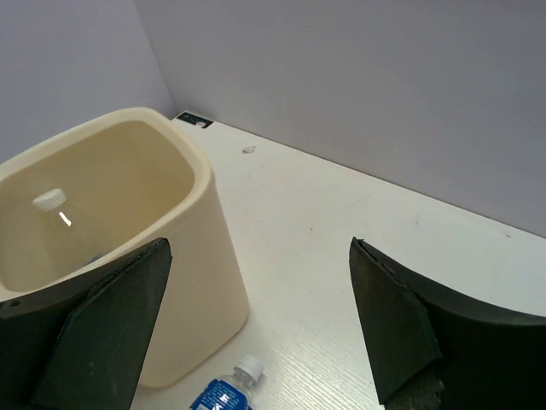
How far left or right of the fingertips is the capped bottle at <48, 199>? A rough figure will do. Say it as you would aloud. Twenty-five centimetres to the left.
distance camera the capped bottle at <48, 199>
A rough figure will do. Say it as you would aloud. Thirty-seven centimetres.
